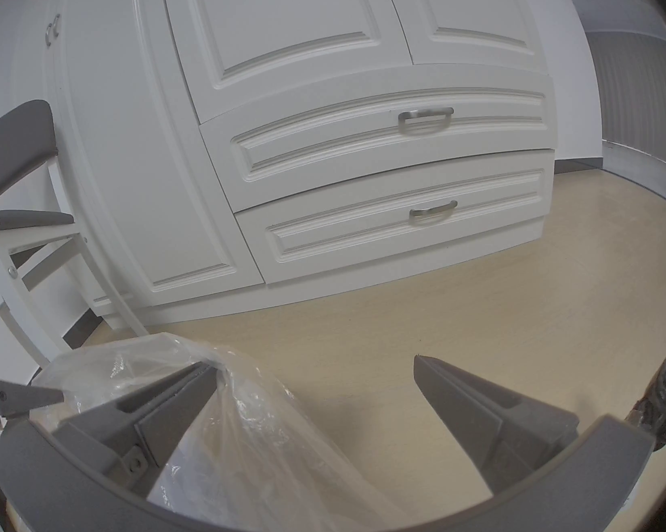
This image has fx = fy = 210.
**Which is closer: pixel [199, 330], pixel [340, 334]?**
Pixel [340, 334]

**How far away from the viewer does pixel [350, 204] sit? Use mm.**
395 mm

**Find the depth of pixel [304, 231]. Use mm.**
415 mm

**Give me the range from the camera to pixel [300, 321]. Use mm.**
467 mm

**What's the range from the camera to pixel [306, 199]? Use mm.**
381 mm

**If I'm looking through this camera, how far away is pixel [462, 316]? Use mm.**
372 mm

